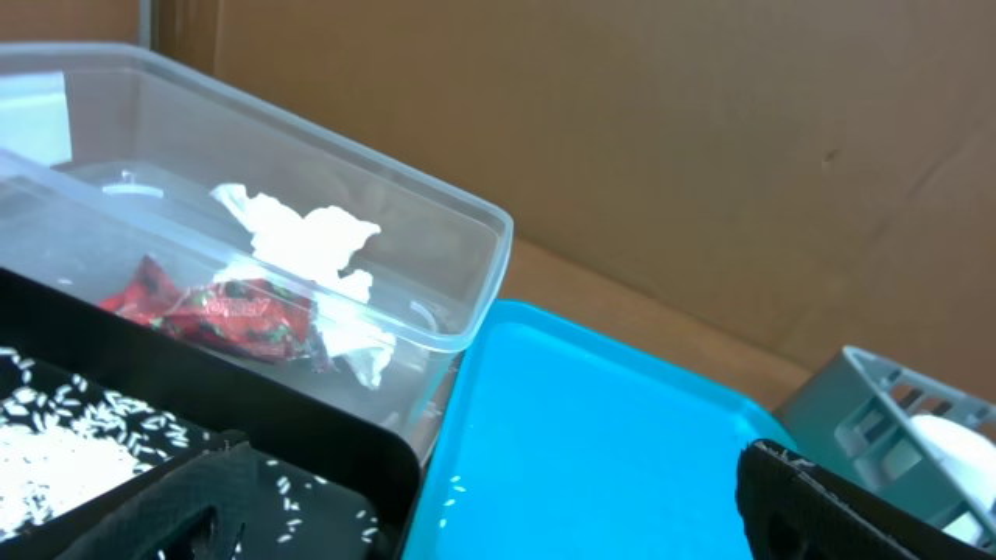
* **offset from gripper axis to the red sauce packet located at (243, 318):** 12.5 centimeters to the left, 5.3 centimeters down.
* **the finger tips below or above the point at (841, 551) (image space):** Above.
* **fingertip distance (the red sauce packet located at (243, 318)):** 19.7 centimeters.
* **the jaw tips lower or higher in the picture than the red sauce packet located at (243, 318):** Lower.
